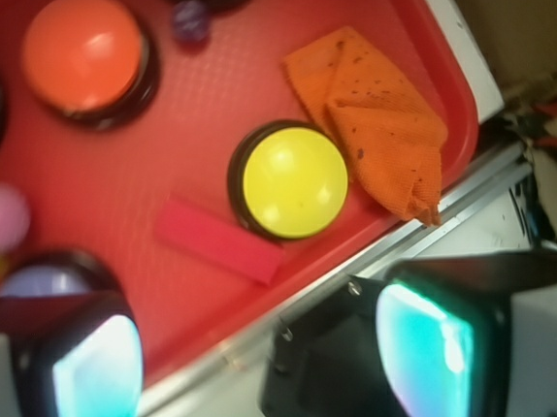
For the ball, the width is 2.5 centimetres.
The ball is at a depth of 20.5 centimetres.
